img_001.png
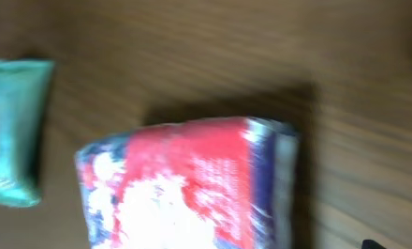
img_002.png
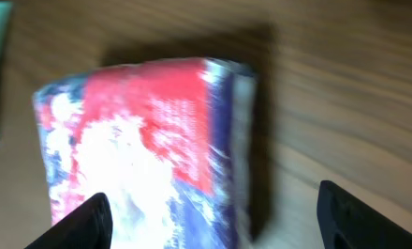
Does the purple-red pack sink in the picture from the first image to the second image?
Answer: no
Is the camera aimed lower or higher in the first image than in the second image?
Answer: higher
